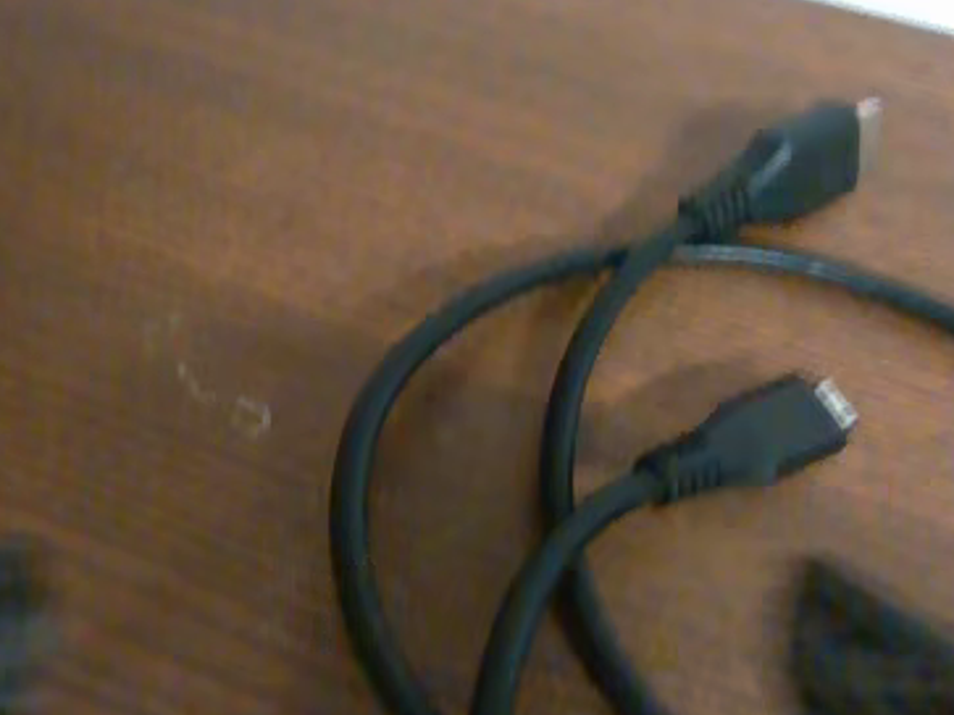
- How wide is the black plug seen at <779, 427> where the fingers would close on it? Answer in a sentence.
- For the black plug seen at <779, 427>, the width is 0.017 metres.
